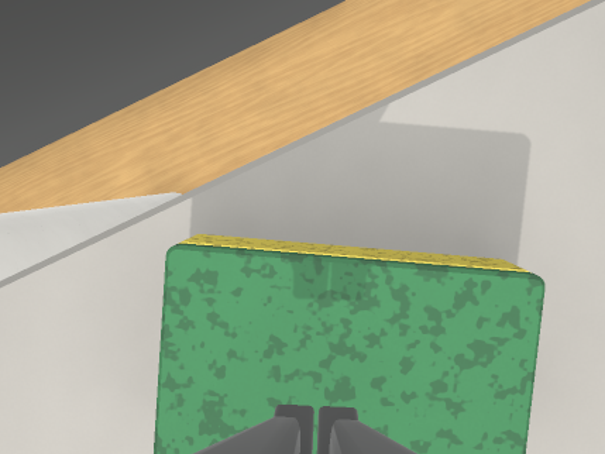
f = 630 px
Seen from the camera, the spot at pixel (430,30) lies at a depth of 107.0 centimetres.
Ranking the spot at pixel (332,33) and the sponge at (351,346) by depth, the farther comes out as the spot at pixel (332,33).
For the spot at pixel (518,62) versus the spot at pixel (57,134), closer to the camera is the spot at pixel (518,62).
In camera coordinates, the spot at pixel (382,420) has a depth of 15.3 centimetres.
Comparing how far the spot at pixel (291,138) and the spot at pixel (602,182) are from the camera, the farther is the spot at pixel (291,138).
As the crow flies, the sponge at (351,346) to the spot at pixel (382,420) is 2.0 centimetres.
